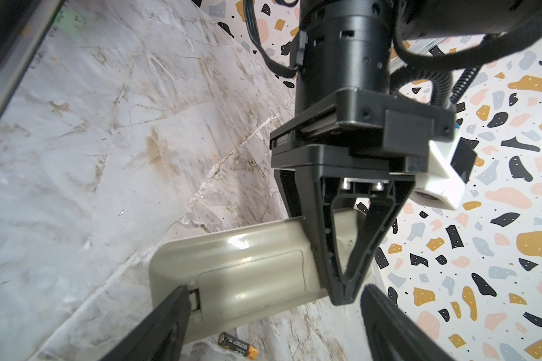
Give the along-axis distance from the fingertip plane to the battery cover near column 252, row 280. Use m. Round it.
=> The axial distance from the jaws to the battery cover near column 252, row 280 is 0.01 meters.
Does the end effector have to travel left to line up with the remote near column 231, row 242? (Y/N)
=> Y.
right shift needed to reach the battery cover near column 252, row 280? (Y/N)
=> N.
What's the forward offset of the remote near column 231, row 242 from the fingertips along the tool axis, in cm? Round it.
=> In the gripper's forward direction, the gap from the tips to the remote near column 231, row 242 measures 2 centimeters.
